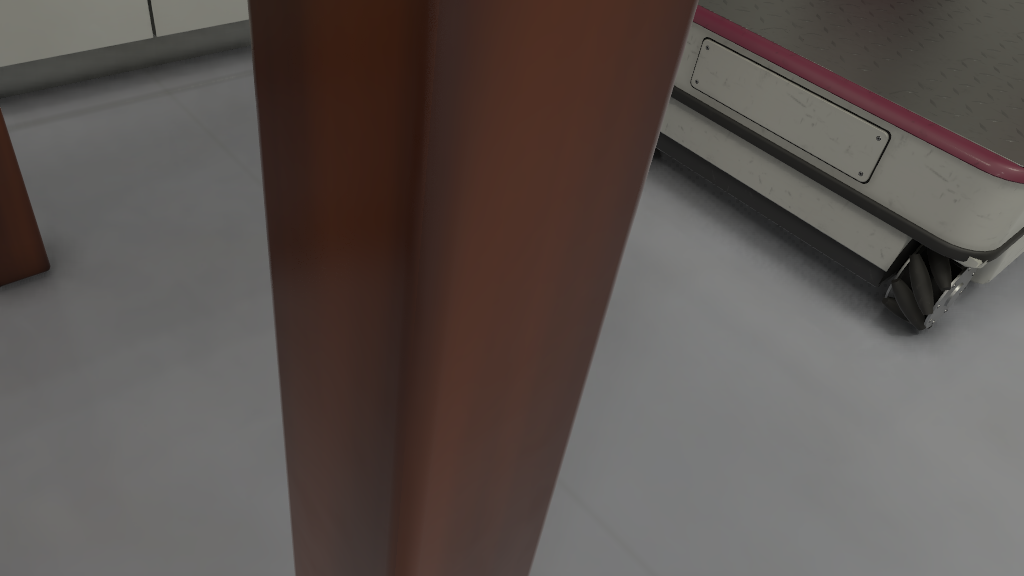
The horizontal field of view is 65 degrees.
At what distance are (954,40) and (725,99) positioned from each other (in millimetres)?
305

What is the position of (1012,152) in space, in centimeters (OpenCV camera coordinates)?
(49.5, -13.4, 79.8)

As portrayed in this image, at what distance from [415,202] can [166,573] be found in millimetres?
591

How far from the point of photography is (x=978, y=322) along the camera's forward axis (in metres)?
0.979

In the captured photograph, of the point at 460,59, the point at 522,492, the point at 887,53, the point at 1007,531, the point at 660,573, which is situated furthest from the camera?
the point at 887,53

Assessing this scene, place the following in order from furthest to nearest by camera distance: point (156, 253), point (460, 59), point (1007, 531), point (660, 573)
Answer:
point (156, 253), point (1007, 531), point (660, 573), point (460, 59)

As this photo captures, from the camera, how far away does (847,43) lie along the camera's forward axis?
953 mm

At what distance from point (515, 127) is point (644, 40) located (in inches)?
1.14

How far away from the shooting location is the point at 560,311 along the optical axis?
0.564ft

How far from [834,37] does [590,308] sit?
0.913 m

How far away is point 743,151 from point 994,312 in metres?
0.368

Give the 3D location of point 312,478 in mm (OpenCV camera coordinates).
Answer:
(-54, 52, 220)

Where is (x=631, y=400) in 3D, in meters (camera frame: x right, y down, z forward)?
(0.120, 0.113, 0.808)

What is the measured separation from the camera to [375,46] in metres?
0.118

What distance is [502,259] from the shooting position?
5.70 inches

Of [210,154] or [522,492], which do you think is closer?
[522,492]

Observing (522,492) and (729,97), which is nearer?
(522,492)

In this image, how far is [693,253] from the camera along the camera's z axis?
1.005 metres

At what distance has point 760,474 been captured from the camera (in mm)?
760

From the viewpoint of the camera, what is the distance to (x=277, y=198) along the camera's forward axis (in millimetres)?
167

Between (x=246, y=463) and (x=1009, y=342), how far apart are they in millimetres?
865

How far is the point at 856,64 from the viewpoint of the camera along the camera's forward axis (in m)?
0.909

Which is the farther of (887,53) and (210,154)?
(210,154)
